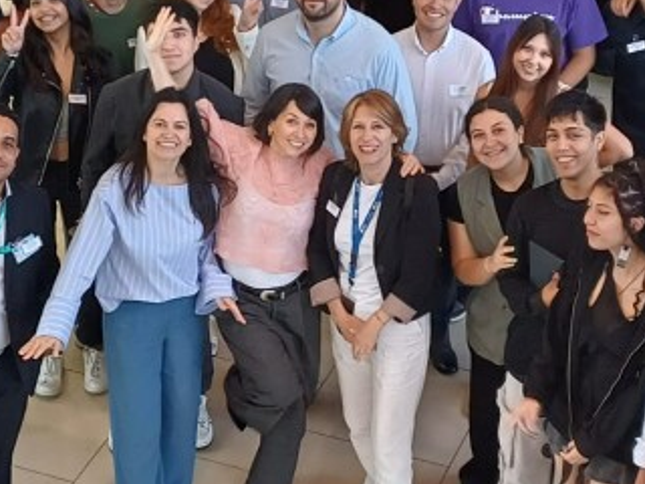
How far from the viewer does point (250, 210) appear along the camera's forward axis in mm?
5872

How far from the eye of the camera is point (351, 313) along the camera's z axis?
5918 millimetres

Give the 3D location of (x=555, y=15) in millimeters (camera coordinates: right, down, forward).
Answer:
(886, -862, 6842)

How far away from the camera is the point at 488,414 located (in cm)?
627

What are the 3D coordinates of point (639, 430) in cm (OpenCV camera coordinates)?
(92, 54, 521)

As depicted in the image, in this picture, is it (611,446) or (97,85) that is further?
(97,85)

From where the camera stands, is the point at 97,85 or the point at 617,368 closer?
the point at 617,368

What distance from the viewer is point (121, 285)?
226 inches

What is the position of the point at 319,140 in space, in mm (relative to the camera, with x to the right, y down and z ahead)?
(-10, -332, 5895)

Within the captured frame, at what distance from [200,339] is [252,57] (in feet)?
3.87

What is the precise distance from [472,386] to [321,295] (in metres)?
0.71

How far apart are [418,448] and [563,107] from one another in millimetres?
1812

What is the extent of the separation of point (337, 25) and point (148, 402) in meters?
1.53

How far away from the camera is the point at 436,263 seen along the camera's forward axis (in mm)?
5831

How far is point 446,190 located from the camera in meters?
6.14

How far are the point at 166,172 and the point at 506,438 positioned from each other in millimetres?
1391

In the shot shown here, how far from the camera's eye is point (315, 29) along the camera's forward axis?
6448mm

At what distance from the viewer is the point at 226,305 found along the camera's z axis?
5.89m

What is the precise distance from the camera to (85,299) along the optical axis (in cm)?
695

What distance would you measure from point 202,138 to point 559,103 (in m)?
1.11

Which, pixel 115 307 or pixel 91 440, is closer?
pixel 115 307
